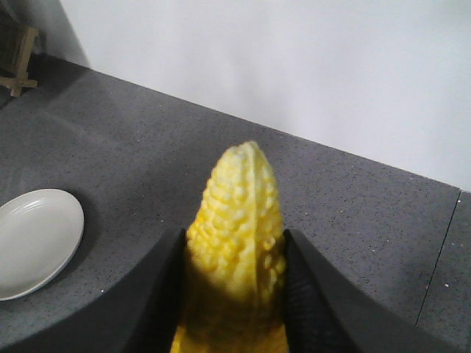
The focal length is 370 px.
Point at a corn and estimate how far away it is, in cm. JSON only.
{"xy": [234, 259], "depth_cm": 10.1}
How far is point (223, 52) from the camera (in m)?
0.622
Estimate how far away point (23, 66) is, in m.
0.898
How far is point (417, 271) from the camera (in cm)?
47.8
